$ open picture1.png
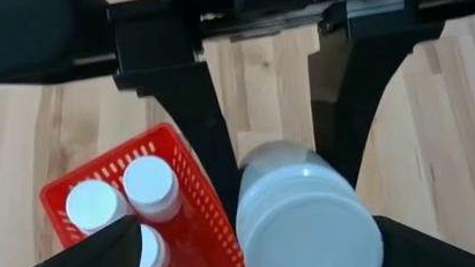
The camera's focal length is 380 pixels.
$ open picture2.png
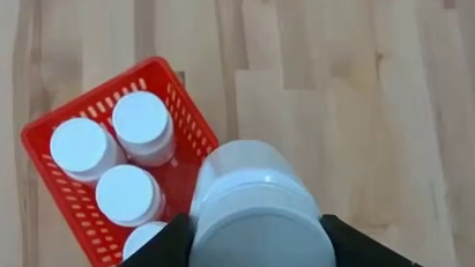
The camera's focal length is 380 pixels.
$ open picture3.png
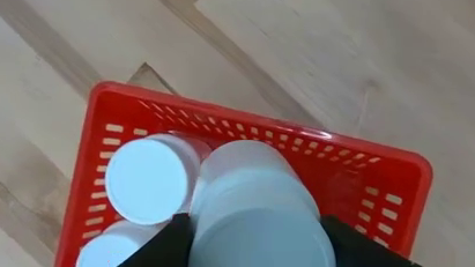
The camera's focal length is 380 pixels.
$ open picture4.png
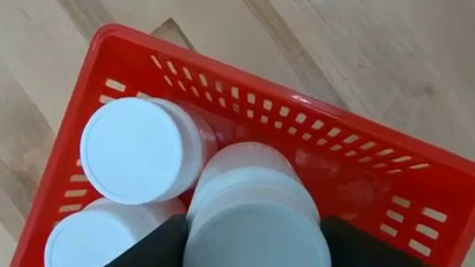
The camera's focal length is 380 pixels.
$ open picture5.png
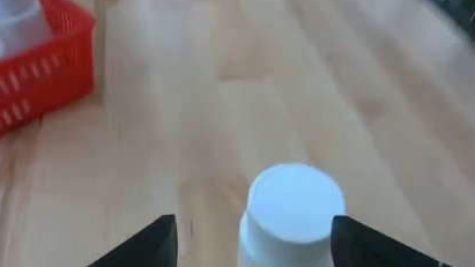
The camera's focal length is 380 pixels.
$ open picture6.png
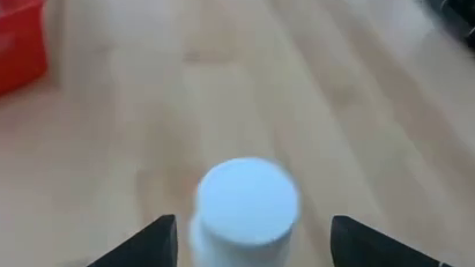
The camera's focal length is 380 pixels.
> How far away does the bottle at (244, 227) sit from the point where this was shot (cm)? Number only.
12.1
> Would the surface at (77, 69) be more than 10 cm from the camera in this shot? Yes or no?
Yes
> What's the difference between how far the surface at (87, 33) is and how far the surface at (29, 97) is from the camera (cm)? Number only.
5.1
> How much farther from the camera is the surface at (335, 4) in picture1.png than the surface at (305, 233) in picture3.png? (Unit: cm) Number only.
4.6
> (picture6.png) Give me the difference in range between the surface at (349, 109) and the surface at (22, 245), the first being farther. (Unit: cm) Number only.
8.2
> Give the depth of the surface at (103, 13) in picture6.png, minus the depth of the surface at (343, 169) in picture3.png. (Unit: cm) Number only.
11.1
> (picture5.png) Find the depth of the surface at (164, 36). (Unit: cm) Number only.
34.0
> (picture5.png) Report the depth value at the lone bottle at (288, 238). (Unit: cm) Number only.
12.7
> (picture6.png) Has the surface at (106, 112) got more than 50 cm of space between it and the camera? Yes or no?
No
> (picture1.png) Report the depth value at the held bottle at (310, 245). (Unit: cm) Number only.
9.3
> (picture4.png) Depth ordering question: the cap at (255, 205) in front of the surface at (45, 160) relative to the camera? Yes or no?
Yes
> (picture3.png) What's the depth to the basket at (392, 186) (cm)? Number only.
17.4
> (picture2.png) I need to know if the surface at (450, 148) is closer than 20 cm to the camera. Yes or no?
No
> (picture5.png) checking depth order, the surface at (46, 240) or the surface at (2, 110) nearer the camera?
surface at (46, 240)
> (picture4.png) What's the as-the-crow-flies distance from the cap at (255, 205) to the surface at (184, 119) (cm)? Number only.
5.9
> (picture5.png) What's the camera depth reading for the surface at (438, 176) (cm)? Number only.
23.8
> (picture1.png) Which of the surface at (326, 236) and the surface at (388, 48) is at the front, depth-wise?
surface at (326, 236)
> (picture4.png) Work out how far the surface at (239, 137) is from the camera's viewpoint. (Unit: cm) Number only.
19.1
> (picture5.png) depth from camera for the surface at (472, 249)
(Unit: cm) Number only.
20.3
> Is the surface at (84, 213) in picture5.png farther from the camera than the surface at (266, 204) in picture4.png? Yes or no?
Yes
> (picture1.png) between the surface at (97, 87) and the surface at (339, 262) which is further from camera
surface at (97, 87)
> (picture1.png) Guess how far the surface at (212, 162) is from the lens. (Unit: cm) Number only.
12.9
